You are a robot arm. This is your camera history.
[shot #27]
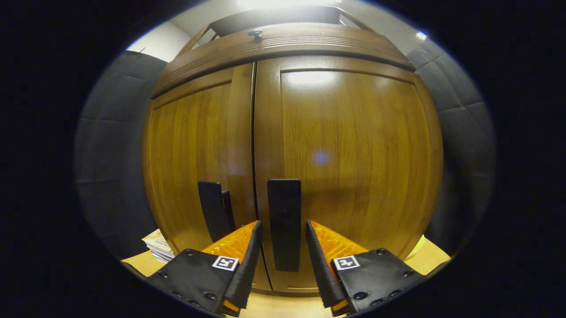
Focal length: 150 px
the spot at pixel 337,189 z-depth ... 0.145 meters
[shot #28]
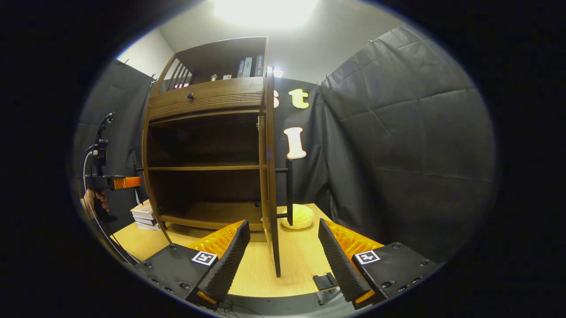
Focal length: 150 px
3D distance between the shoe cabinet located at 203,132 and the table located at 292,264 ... 0.822 meters
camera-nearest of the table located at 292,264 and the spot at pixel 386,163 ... the table located at 292,264
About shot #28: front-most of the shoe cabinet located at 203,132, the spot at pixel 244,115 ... the spot at pixel 244,115
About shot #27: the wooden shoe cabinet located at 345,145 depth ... 0.140 meters
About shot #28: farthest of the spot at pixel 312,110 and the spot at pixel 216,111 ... the spot at pixel 312,110
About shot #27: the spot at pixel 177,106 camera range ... 0.168 meters
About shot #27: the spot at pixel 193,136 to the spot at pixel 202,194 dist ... 0.093 meters
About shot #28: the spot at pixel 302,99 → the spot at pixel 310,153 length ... 0.658 meters
